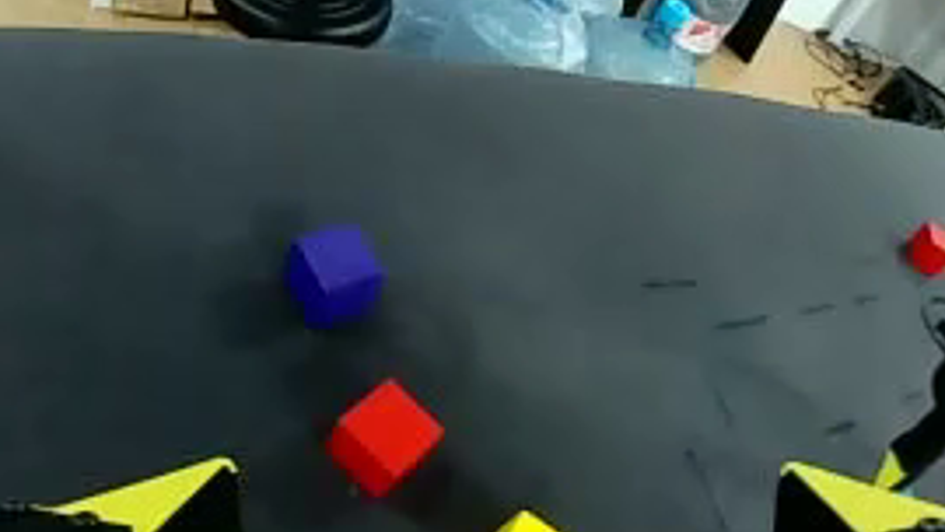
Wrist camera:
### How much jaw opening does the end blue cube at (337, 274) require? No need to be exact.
roughly 4 cm

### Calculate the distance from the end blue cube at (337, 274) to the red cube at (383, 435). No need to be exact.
roughly 7 cm

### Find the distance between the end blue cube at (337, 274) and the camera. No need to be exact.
roughly 30 cm

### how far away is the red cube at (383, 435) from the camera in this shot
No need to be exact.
roughly 26 cm

